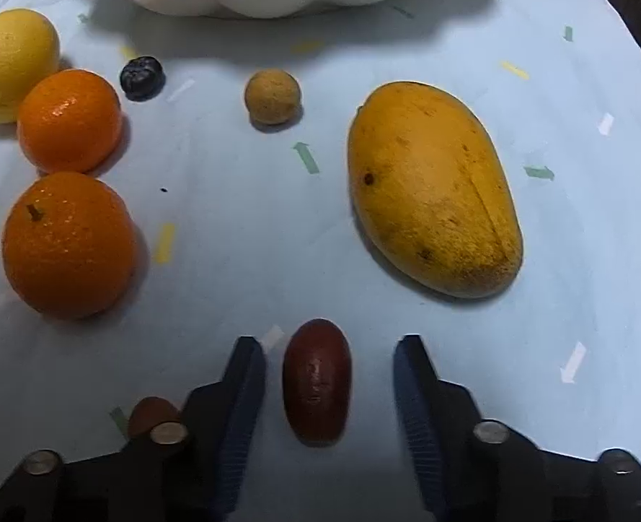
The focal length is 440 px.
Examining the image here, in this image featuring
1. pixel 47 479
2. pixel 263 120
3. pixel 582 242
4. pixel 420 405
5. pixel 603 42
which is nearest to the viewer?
pixel 47 479

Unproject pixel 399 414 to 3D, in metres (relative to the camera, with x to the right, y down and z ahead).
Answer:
(0.022, 0.043, 0.119)

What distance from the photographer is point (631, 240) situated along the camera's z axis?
138 mm

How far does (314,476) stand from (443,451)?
4.8 centimetres

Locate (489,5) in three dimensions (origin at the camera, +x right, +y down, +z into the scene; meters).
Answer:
(0.094, -0.140, 0.205)

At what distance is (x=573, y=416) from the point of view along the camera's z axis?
114 millimetres

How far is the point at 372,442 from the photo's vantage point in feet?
0.38

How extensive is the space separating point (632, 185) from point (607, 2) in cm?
15.3

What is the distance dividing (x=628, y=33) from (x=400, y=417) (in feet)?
0.81

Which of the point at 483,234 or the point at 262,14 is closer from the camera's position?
the point at 483,234

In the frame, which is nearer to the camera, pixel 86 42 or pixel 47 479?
pixel 47 479

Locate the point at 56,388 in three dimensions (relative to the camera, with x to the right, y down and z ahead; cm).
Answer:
(-8.5, 4.3, 12.2)

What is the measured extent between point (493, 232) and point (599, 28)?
18.2cm

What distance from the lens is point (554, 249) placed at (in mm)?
139

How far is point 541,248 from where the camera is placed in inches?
5.50

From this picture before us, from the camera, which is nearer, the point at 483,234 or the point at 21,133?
the point at 483,234

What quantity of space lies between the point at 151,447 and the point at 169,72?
170 millimetres

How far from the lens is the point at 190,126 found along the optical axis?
0.17 metres

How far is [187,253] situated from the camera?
144mm

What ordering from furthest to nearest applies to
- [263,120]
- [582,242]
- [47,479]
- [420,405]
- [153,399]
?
1. [263,120]
2. [582,242]
3. [153,399]
4. [420,405]
5. [47,479]

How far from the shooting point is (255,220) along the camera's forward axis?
0.489 feet

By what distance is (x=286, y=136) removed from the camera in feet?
0.54
